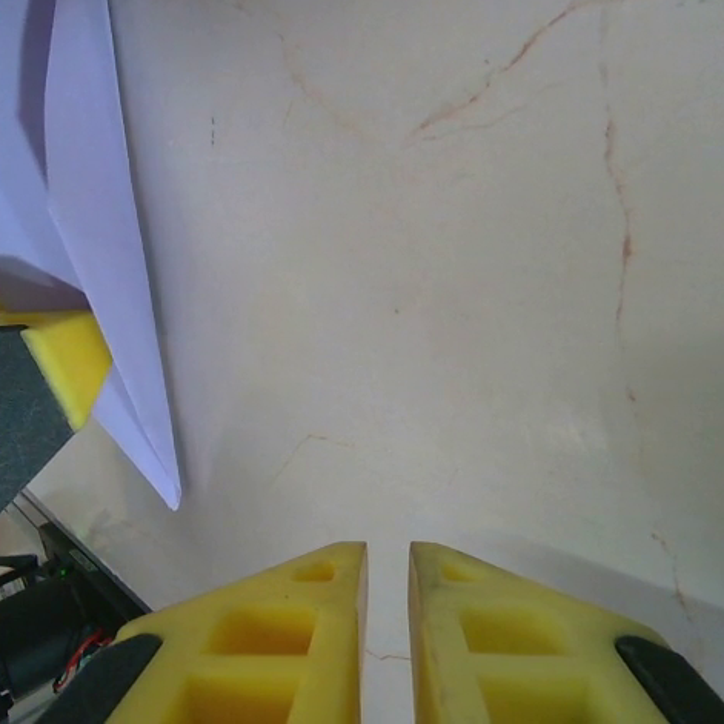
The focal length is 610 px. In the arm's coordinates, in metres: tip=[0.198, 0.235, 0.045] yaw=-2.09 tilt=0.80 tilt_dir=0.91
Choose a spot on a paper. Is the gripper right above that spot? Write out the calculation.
Paper: pixel (8, 143)
Where the gripper would land: (517, 483)
Offset right in the image ≈ -0.168 m
Offset up in the image ≈ 0.060 m
Image right, in the arm's axes = (cos(yaw), sin(yaw)) = (cos(-2.09), sin(-2.09)) = (-0.496, -0.868)
Image up, in the arm's axes = (-sin(yaw), cos(yaw)) = (0.868, -0.496)
Move = offset right × image right + offset up × image up = -0.168 × (-0.496, -0.868) + 0.060 × (0.868, -0.496) = (0.135, 0.116) m
Target = tip + move = (0.198, 0.235) + (0.135, 0.116) = (0.333, 0.351) m
Length of the move = √(0.135² + 0.116²) = 0.178 m
Lined up (within 0.02 m)? 0.178 ≥ 0.02, so no
